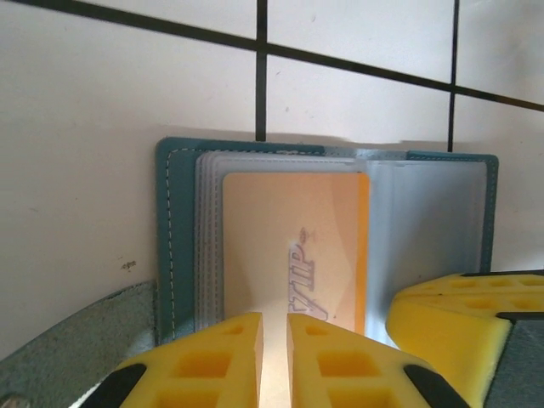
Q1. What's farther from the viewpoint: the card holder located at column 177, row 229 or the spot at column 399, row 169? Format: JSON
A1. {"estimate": "spot at column 399, row 169"}

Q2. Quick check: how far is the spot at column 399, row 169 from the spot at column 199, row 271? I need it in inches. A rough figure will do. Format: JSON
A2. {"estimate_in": 3}

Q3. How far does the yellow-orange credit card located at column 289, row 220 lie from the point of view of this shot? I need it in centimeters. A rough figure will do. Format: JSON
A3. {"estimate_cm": 11}

